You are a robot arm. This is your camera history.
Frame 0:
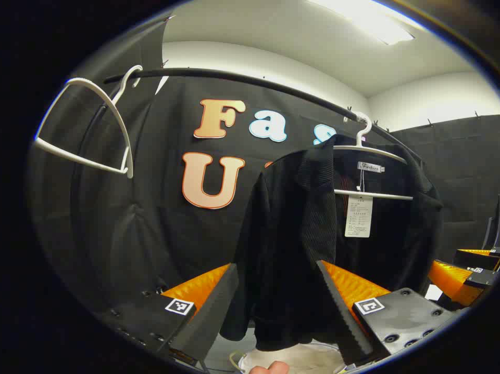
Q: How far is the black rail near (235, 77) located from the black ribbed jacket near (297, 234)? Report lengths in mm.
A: Around 305 mm.
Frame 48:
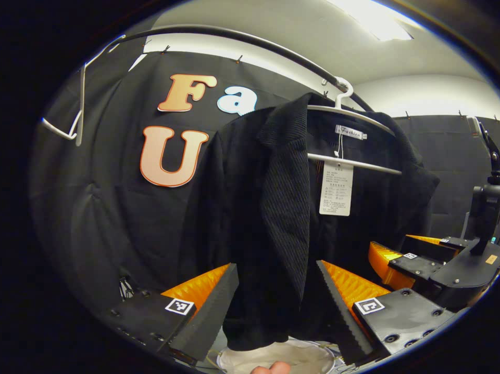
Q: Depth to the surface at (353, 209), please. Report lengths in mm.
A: Roughly 228 mm.
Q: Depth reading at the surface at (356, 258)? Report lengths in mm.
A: The depth is 228 mm.
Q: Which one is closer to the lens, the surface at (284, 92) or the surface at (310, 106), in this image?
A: The surface at (310, 106) is the nearer one.
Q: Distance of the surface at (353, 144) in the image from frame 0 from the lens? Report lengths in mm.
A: Estimated at 278 mm.
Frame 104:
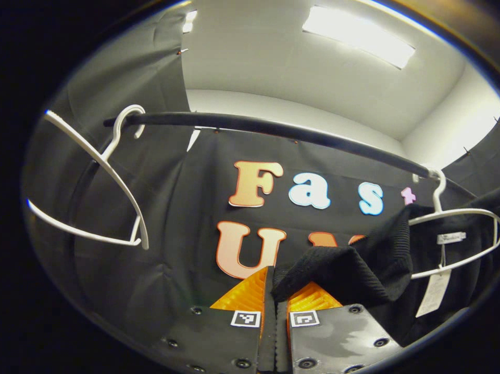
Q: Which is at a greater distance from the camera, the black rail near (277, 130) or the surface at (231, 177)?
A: The surface at (231, 177) is further away.
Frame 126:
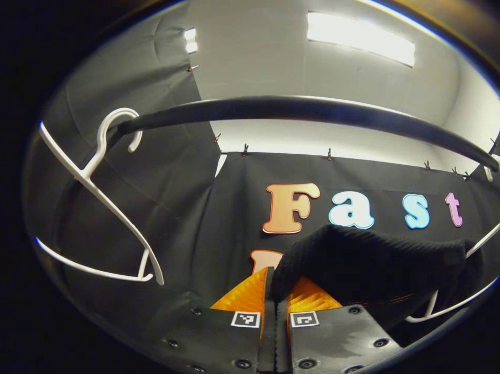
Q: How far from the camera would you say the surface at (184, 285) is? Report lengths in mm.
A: About 599 mm.
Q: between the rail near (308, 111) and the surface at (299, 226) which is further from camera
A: That's the surface at (299, 226).
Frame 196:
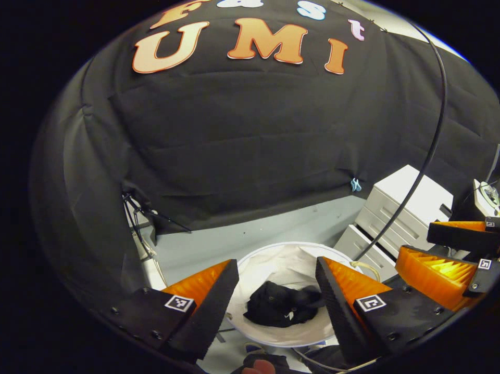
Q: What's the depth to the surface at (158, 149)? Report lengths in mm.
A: I'd say 723 mm.
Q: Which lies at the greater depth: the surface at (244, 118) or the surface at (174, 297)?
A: The surface at (244, 118) is farther.
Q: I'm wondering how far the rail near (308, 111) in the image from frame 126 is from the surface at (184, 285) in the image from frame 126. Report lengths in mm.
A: Approximately 833 mm.
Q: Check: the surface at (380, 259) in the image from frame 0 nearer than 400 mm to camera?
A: yes
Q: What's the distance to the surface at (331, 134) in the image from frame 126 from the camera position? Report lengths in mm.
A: It's about 1142 mm away.
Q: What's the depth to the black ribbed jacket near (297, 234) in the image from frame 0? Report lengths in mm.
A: Roughly 264 mm.
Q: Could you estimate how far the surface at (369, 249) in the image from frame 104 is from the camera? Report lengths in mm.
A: Roughly 160 mm.
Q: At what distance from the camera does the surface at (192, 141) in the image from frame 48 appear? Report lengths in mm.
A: 712 mm.
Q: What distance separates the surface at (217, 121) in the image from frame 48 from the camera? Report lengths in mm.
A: Depth: 751 mm.
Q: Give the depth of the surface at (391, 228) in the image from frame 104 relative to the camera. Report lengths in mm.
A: Its depth is about 153 mm.
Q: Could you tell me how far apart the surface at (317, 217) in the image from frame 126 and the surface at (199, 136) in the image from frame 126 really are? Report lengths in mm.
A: Around 754 mm.
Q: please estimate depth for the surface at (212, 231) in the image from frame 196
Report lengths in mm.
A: Roughly 1261 mm.
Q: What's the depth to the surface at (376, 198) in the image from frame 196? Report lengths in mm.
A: Depth: 645 mm.
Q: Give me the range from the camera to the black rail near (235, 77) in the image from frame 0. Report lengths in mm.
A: The black rail near (235, 77) in the image from frame 0 sits about 198 mm away.
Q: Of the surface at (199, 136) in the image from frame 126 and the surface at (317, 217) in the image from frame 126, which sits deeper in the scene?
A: The surface at (199, 136) in the image from frame 126 sits farther back.
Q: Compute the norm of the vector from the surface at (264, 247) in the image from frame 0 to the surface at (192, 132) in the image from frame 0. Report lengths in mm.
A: Just about 770 mm.
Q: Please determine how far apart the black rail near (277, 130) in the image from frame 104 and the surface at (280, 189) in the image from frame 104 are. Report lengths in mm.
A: Best guess: 707 mm.
